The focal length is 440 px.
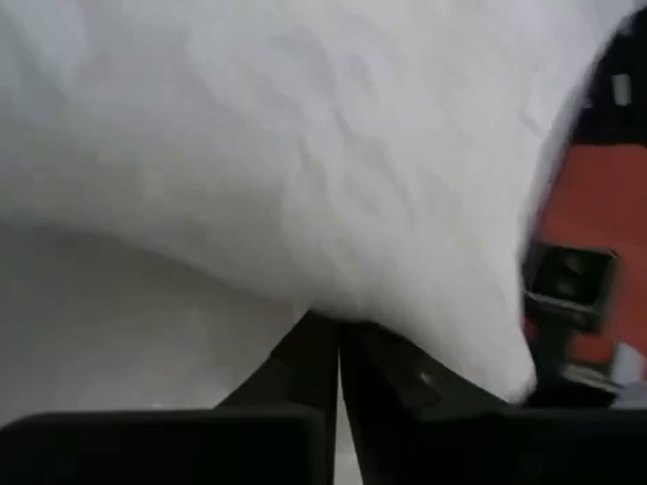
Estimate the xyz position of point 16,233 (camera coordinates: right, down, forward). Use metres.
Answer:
(-0.064, -0.002, 0.087)

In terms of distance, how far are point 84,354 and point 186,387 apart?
0.031 metres

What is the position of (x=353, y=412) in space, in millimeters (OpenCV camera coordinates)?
(6, 35, 89)

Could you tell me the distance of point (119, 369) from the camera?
4.11 inches

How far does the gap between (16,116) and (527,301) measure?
27.4 cm

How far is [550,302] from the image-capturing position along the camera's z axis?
0.267 meters

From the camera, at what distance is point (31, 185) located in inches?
3.51

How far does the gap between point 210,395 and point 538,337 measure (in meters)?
0.213

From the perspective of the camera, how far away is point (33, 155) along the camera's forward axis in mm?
89

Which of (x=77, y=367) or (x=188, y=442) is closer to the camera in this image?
(x=188, y=442)

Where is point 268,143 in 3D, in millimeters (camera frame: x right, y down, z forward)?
(-17, -31, 135)

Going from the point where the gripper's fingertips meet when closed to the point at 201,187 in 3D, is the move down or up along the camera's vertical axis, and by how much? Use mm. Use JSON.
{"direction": "up", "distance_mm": 35}

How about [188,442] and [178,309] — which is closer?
[188,442]

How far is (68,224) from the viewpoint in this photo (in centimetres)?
9.4

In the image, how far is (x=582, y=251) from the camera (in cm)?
27.8

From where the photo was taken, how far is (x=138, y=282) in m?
0.107

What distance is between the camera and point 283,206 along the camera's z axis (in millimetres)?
137

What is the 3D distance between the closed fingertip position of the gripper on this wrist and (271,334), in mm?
40

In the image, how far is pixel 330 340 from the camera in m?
0.082

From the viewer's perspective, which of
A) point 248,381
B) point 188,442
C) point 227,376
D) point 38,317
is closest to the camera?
point 188,442

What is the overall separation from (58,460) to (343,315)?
2.63 inches

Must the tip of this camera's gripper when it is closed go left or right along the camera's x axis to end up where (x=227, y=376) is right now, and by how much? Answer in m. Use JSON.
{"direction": "left", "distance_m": 0.032}

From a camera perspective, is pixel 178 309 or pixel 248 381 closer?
pixel 248 381

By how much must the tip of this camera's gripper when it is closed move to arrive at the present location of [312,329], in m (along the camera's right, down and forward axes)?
(-0.006, -0.003, -0.023)

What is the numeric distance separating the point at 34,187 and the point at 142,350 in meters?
0.047

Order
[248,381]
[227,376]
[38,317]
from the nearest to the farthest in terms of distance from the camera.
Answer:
[248,381]
[38,317]
[227,376]
